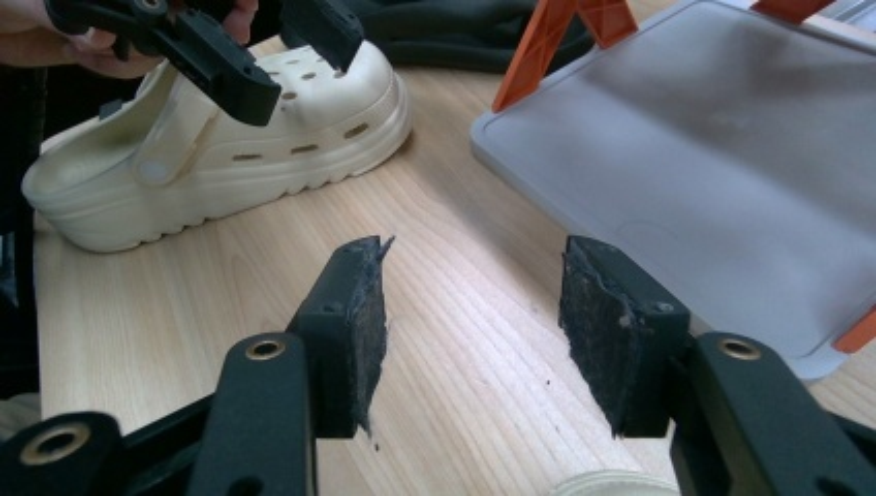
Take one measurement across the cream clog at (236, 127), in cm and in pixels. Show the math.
True span ≈ 24.9 cm
Opposite edges: (26, 195), (396, 76)
Apparent span = sqrt((396 - 26)^2 + (195 - 76)^2) = 389 px
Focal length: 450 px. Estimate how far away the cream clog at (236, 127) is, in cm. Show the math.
Distance = focal length * true span / apparent span = 450 * 24.9 / 389 = 28.8 cm
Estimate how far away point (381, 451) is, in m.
0.208
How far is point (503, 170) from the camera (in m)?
0.297
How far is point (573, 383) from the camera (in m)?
0.213
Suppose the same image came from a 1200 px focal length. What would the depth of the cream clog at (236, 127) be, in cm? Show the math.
Distance = focal length * true span / apparent span = 1200 * 24.9 / 389 = 76.8 cm
